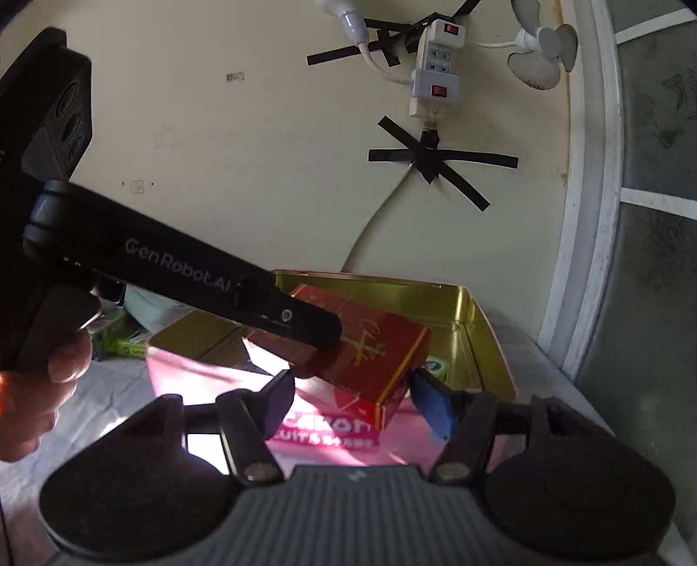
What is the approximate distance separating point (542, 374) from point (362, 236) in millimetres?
321

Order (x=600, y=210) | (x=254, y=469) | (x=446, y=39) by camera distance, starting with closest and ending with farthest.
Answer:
(x=254, y=469) < (x=446, y=39) < (x=600, y=210)

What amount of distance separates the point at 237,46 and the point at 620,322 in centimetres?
73.2

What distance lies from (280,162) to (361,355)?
40.0 cm

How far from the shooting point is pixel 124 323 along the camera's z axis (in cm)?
34.8

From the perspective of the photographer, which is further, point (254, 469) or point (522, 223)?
point (522, 223)

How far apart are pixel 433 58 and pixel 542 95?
0.660 ft

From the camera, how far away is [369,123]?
0.420 meters

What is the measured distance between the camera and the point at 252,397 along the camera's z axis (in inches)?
3.78

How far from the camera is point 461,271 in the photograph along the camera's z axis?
498mm

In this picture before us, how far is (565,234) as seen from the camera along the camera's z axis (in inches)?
17.78

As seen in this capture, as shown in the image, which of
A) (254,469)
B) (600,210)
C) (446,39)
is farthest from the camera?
(600,210)

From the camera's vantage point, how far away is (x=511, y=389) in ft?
0.698

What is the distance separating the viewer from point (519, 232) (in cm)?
47.0

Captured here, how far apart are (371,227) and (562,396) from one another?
13.75 inches

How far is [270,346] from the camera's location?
5.69 inches

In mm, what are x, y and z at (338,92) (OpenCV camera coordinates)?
(-27, -305, 404)

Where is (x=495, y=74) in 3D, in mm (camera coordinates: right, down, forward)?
(216, -352, 379)

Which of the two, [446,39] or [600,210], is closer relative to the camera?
[446,39]

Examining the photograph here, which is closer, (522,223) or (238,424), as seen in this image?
(238,424)

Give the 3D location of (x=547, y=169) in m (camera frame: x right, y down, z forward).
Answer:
(0.309, -0.215, 0.429)

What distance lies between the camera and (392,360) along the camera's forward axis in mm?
137

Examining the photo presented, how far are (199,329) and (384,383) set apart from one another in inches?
10.10
